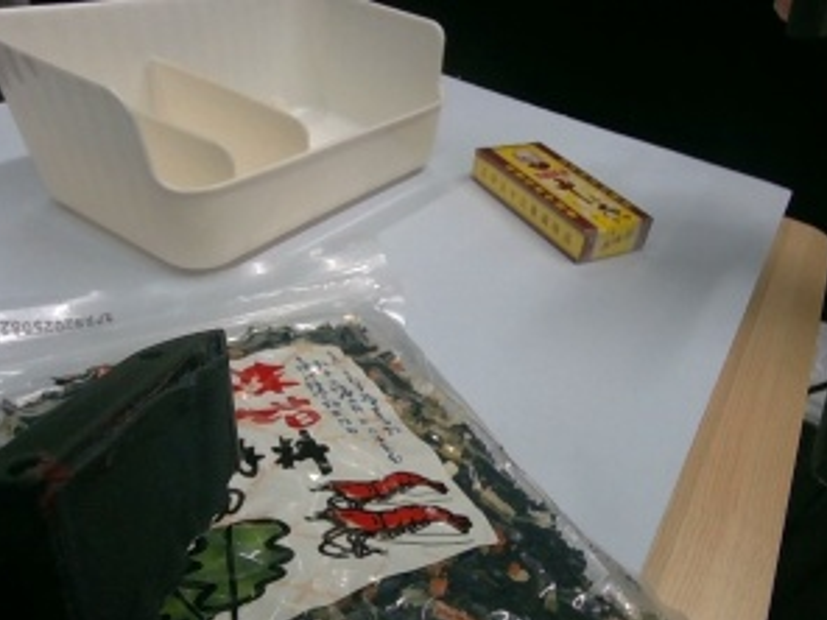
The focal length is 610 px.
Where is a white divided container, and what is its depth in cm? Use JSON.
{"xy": [216, 115], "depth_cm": 34.6}
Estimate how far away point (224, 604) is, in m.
0.139
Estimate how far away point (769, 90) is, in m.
0.704
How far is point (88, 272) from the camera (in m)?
0.294
